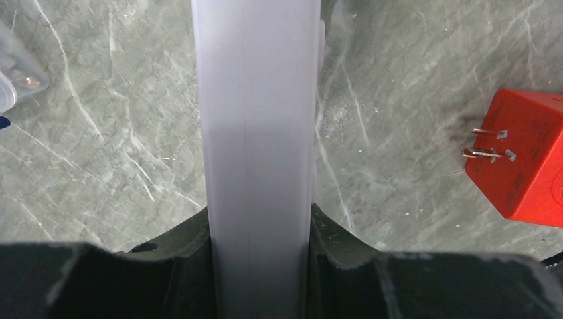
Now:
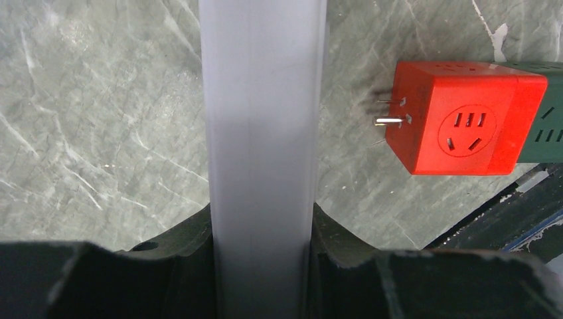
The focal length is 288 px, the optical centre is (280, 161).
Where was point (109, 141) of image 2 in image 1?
[174, 134]
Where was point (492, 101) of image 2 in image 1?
out of view
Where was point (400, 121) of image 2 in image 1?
[497, 156]
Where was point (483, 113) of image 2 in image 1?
out of view
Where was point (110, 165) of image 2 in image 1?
[171, 158]
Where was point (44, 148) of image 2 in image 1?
[110, 133]
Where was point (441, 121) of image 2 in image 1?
[561, 166]
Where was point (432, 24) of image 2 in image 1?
[550, 49]
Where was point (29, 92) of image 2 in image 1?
[106, 75]
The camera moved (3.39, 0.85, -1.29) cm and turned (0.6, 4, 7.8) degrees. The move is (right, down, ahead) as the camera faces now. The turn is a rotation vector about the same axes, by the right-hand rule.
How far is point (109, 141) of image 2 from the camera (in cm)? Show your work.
Match in image 1: (174, 134)
Lens distortion: small
Without the rotation = (174, 134) rotated by (-0.6, -4, -7.8) degrees = (148, 153)
Disparity in x = 148 - 109 = 39 px
Pixels from centre = 148 - 280 = -132 px
Depth = (focal length × move right - pixels from centre × move ahead) / disparity = (288 × 3.39 - (-132) × (-1.29)) / 39 = (976.32 - 170.28) / 39 = 806.04 / 39 = 20.7 cm
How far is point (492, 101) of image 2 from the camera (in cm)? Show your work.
Match in image 1: out of view, so can't triangulate
Depth by eye ≈ 14.9 cm
